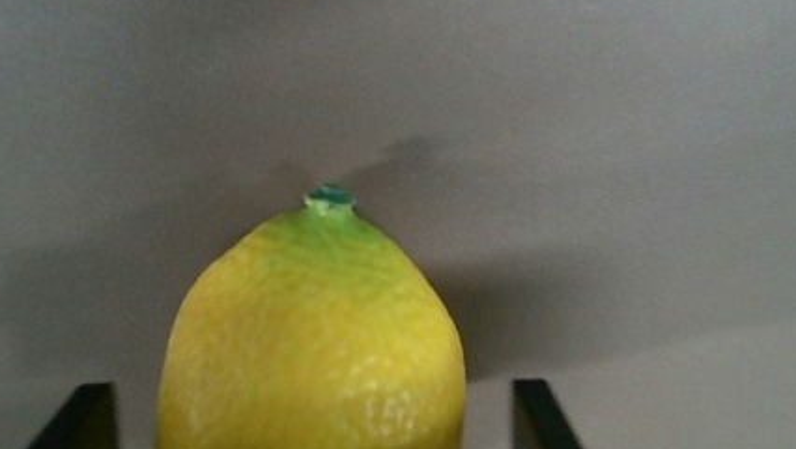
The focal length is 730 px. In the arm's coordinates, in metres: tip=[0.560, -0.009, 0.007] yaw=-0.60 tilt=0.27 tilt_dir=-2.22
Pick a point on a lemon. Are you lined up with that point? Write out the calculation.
Lemon: pixel (311, 403)
Going straight down, the gripper lands at: (320, 347)
Gap right in the image ≈ 0.003 m
Gap up in the image ≈ 0.029 m (measured in the arm's xy plane; from this camera angle, the point appears below the landing spot)
Image right, in the arm's axes = (cos(yaw), sin(yaw)) = (cos(-0.60), sin(-0.60)) = (0.825, -0.565)
Image up, in the arm's axes = (-sin(yaw), cos(yaw)) = (0.565, 0.825)
Move = gap right * image right + gap up * image up = 0.003 * (0.825, -0.565) + 0.029 * (0.565, 0.825) = (0.019, 0.022) m
Goal = tip + move = (0.560, -0.009) + (0.019, 0.022) = (0.579, 0.013) m
Length of the move = sqrt(0.019^2 + 0.022^2) = 0.029 m
Lined up (within 0.02 m)? 0.029 >= 0.02, so no
